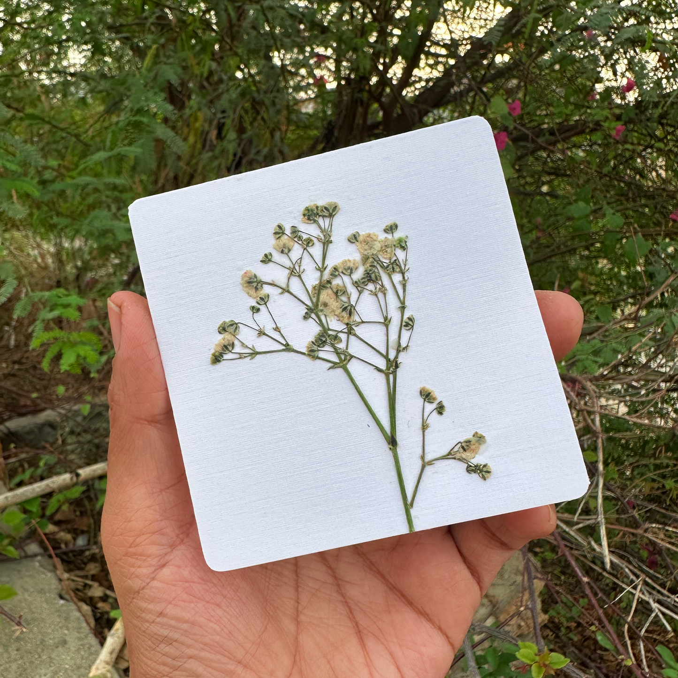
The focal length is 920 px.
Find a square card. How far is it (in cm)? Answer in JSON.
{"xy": [353, 348], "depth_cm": 23.9}
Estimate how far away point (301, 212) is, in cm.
24.0
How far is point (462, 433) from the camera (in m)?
0.236
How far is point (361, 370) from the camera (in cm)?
23.8
